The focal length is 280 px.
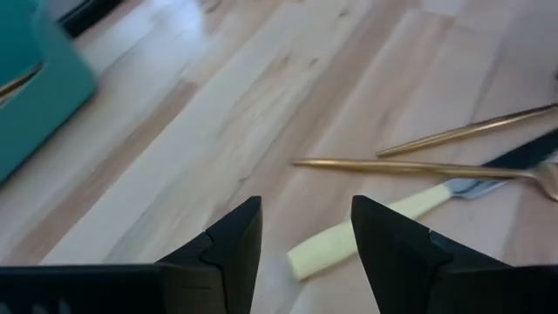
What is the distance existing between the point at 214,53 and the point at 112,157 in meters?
0.14

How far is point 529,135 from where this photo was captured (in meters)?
0.20

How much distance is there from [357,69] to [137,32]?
274 millimetres

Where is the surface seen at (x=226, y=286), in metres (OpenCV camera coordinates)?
(-0.012, 0.028, 0.061)

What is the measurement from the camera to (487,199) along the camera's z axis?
18.0 centimetres

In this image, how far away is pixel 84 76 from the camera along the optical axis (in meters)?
0.27

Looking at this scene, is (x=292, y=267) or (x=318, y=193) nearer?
(x=292, y=267)

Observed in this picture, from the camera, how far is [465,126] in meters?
0.21

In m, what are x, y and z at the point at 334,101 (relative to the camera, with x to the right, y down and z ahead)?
(0.045, -0.050, 0.241)

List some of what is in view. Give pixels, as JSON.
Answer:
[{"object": "cream handle", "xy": [350, 240]}]

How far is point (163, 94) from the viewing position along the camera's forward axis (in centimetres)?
28.1

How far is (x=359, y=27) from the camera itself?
11.18 inches

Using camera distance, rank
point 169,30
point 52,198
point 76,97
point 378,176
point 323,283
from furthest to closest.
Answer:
point 169,30 → point 76,97 → point 52,198 → point 378,176 → point 323,283

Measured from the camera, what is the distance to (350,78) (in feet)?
0.82

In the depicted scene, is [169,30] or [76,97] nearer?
[76,97]

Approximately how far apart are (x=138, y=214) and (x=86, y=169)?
0.08 metres

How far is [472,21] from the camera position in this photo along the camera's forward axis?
26.3cm
